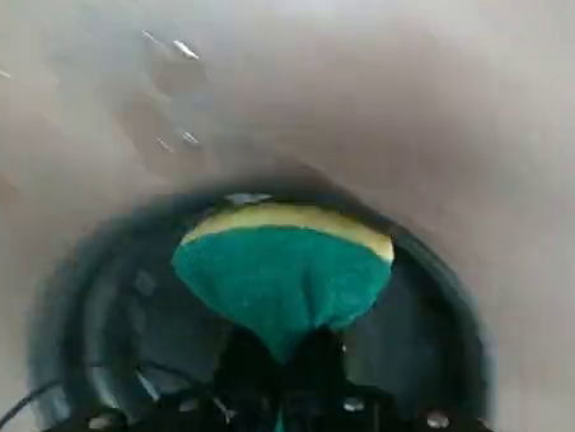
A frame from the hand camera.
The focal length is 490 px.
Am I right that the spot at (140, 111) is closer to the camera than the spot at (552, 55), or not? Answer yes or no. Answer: no
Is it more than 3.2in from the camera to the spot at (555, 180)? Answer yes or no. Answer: yes
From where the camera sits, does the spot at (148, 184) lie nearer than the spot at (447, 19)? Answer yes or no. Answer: no
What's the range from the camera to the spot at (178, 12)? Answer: 6.3in
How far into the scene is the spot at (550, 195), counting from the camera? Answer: 6.6in
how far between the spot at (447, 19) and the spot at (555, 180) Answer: 2.6in
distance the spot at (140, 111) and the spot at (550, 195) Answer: 5.8in
